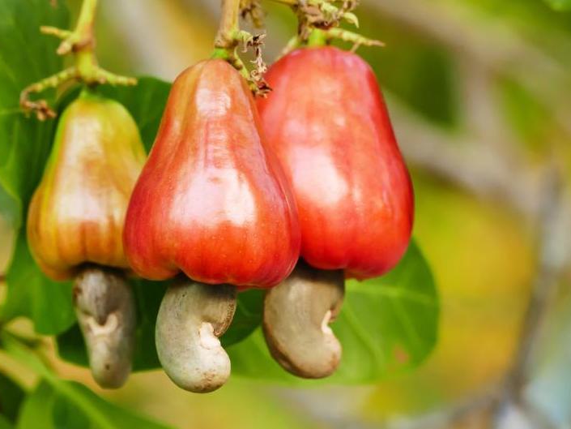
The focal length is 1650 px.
### Please report the distance between the lens and the cashew nut at 106,322.
Approximately 52.4cm.

### Distance from the cashew nut at 106,322 to the red cashew apple at 330,197?
Approximately 8.5cm.

### How far is the red cashew apple at 330,197 from me, looking through this camera?
Approximately 49.6cm.

### how far is it pixel 300,2 to the ripening cashew fruit at 209,217
Approximately 8.7cm.

### Which one's nearer, pixel 20,253 or pixel 289,220?
Pixel 289,220.

### Straight-line distance, pixel 289,220 to pixel 304,217?
Approximately 2.1cm.

### Say the depth of the ripening cashew fruit at 209,217.
Approximately 46.8cm.

### Estimate how far from the lens pixel 300,2 is.
Approximately 51.7cm.

